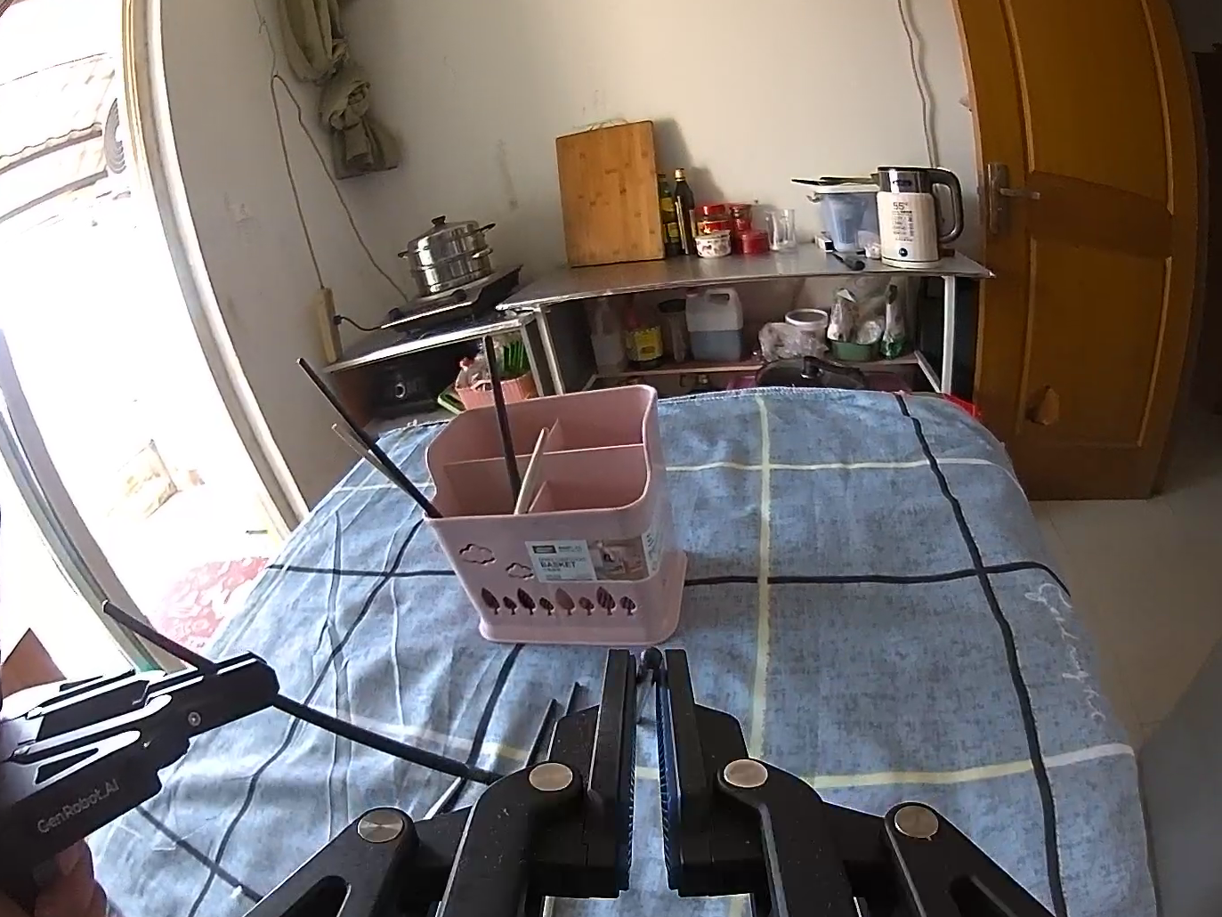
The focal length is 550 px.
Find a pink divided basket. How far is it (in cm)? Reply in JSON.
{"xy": [586, 569], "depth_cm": 33.2}
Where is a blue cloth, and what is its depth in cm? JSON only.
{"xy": [844, 625], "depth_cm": 33.6}
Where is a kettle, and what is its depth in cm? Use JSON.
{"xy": [908, 207], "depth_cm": 94.2}
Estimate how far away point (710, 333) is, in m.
1.546
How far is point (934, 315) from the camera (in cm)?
129.1
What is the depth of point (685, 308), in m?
1.536
